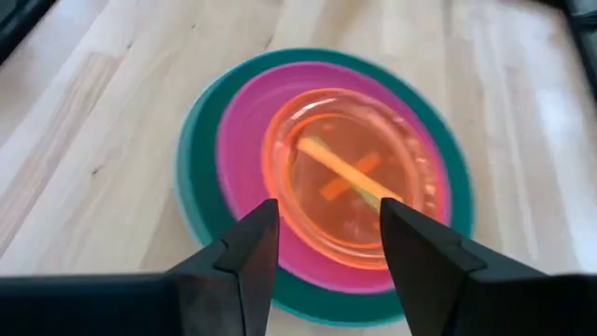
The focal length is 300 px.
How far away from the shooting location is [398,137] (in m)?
0.270

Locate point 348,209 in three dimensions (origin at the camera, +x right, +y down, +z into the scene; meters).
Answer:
(0.038, 0.030, 0.232)

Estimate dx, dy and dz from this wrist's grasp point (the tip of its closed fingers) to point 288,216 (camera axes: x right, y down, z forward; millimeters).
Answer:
(-17, 11, 86)

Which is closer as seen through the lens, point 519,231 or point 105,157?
point 105,157

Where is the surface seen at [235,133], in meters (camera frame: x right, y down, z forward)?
(-0.045, -0.026, 0.217)

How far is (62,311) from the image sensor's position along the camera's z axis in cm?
3.6

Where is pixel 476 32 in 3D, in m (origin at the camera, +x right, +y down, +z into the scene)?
(0.272, -0.210, 0.459)

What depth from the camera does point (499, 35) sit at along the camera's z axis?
1.536 feet

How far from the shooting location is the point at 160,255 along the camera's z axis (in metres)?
0.238

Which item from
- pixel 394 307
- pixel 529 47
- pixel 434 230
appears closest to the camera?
pixel 434 230

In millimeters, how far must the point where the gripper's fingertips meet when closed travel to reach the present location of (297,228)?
86

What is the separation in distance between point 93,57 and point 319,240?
0.290m

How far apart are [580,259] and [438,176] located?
20.9cm

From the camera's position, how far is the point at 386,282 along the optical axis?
0.190 meters

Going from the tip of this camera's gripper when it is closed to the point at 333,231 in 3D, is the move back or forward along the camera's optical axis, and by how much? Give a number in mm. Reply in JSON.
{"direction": "forward", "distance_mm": 104}

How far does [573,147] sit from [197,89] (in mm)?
474

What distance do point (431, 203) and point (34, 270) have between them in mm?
305

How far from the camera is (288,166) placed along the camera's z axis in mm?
223

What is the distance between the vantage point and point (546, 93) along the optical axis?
0.430 m

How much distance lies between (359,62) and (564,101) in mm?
346

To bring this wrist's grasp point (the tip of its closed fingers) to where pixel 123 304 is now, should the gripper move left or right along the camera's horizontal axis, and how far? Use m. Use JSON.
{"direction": "left", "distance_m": 0.031}

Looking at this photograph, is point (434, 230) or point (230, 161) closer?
point (434, 230)

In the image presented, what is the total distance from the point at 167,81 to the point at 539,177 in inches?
17.15

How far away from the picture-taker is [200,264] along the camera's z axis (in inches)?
2.47

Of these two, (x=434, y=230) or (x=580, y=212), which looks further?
(x=580, y=212)

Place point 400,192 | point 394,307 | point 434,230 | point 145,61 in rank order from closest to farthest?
point 434,230
point 394,307
point 400,192
point 145,61

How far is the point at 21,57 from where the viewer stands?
0.285 meters
